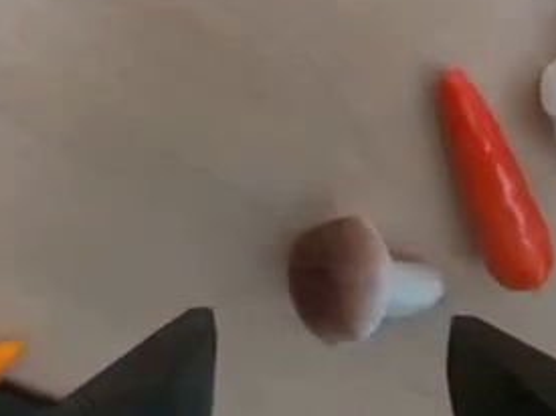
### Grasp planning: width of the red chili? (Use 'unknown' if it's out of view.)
approximately 0.014 metres

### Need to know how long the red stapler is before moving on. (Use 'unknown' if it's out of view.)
unknown

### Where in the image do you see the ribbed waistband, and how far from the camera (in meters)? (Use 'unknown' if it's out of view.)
unknown

